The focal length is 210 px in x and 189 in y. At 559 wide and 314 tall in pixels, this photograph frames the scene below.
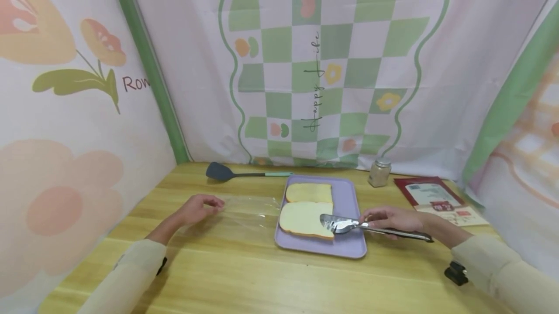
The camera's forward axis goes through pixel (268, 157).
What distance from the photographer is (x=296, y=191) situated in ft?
2.183

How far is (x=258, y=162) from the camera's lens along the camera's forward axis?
84.5cm

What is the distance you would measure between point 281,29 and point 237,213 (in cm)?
56.0

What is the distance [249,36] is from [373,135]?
0.502 m

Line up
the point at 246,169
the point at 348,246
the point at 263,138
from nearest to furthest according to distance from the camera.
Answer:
the point at 348,246
the point at 263,138
the point at 246,169

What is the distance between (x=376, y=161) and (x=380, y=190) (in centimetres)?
10.4

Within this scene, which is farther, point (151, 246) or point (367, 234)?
point (367, 234)

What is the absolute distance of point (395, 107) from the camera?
0.605 metres

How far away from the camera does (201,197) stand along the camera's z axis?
55.2 centimetres

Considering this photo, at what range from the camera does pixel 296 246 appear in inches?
19.92

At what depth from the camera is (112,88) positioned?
53.4 centimetres

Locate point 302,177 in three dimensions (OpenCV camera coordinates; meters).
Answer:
(0.118, 0.080, 0.734)

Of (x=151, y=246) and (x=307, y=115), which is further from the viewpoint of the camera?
(x=307, y=115)

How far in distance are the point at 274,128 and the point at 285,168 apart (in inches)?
7.96

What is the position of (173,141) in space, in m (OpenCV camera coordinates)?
(-0.373, -0.069, 0.812)

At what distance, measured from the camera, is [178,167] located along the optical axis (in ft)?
2.811

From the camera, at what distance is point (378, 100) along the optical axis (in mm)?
605

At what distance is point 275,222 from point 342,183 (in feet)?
0.924

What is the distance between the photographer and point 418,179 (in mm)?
698

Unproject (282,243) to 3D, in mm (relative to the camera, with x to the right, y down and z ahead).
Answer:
(34, 237, 516)

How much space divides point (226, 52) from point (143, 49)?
9.89 inches

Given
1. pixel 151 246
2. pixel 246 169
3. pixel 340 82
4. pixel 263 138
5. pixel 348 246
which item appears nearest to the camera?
pixel 151 246

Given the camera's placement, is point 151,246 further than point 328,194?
No
